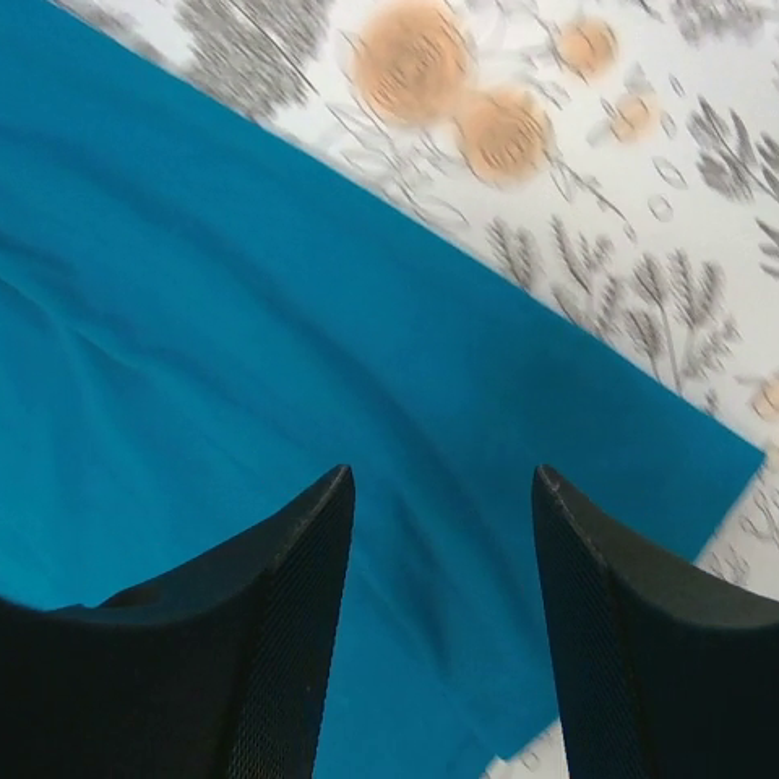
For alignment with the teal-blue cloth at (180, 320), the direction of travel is left.
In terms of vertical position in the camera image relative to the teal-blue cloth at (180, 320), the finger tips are further down.
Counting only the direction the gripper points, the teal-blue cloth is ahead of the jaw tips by 89 mm.
